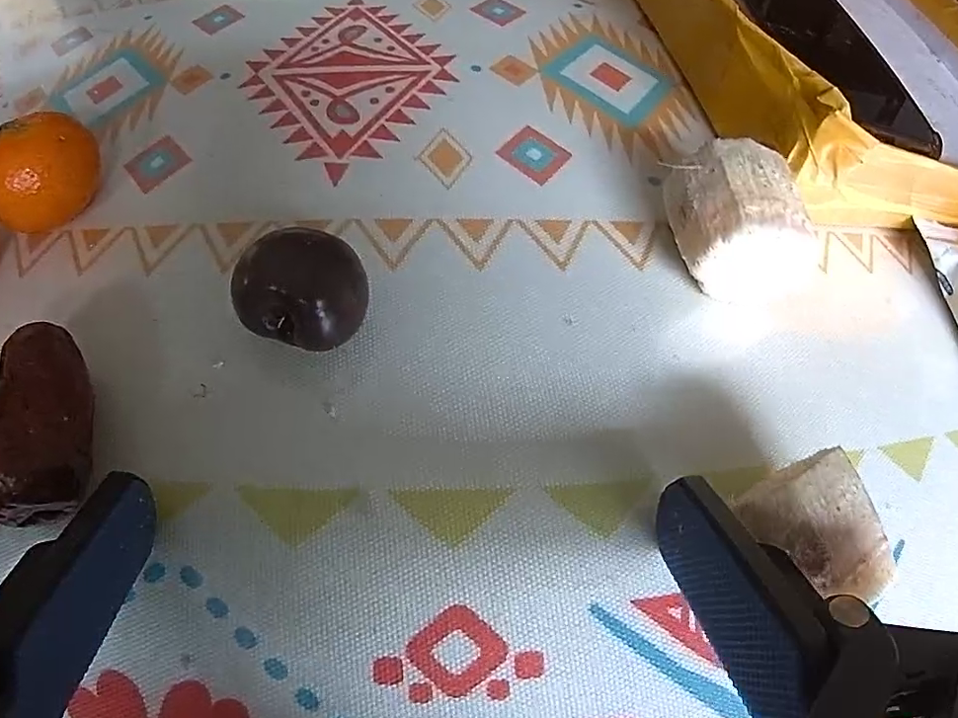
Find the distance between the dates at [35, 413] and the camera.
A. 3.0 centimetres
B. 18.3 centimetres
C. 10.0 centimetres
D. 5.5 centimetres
C
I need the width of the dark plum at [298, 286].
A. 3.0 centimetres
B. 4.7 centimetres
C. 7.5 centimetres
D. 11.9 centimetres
A
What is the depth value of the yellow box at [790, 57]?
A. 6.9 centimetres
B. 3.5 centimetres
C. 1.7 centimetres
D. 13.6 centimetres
D
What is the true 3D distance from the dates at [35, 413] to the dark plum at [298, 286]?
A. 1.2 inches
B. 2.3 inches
B
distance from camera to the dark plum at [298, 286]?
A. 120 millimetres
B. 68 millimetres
A
